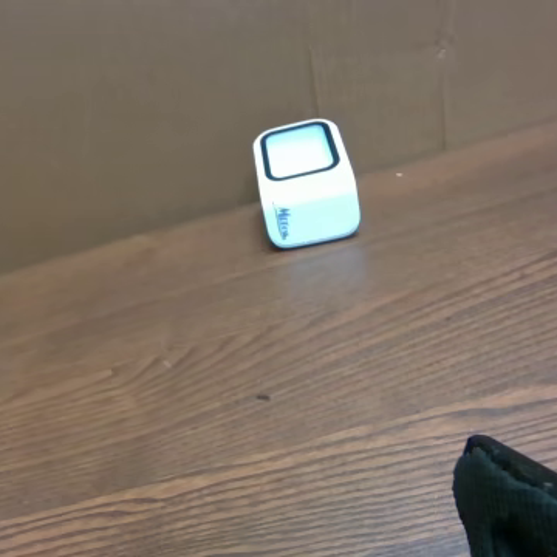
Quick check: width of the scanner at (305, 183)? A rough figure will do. 9 cm
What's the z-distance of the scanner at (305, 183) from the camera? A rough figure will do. 47 cm
